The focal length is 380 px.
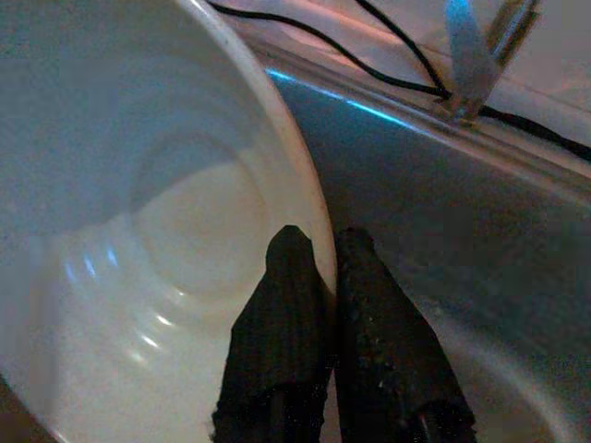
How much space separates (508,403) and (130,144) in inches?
14.13

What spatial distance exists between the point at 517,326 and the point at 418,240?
4.44 inches

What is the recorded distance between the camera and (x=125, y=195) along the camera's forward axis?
0.478 feet

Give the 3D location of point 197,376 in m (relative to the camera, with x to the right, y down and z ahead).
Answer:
(-0.037, 0.061, 0.142)

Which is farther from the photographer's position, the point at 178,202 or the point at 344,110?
the point at 344,110

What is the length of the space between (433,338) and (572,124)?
1.179 ft

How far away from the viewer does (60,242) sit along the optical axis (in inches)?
6.07

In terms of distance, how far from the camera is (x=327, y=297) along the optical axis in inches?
2.93

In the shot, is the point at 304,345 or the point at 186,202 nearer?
the point at 304,345

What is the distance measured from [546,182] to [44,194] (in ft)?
1.018

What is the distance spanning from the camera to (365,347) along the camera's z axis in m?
0.062

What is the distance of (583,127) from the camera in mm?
325

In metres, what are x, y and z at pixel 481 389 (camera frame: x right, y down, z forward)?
(0.165, 0.150, 0.325)

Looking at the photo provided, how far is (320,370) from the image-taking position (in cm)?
6.0

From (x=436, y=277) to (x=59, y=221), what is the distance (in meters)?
0.289

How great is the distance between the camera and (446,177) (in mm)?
286

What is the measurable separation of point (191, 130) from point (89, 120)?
0.141 ft

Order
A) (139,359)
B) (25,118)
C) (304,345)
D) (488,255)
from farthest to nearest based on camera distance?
(488,255)
(139,359)
(25,118)
(304,345)

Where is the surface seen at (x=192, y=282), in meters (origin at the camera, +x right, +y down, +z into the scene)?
(-0.040, 0.025, 0.145)

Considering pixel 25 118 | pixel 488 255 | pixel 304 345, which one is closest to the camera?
pixel 304 345

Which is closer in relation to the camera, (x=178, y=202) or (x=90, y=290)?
(x=178, y=202)

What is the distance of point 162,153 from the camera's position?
0.129 m

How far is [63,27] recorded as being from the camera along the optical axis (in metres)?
0.107
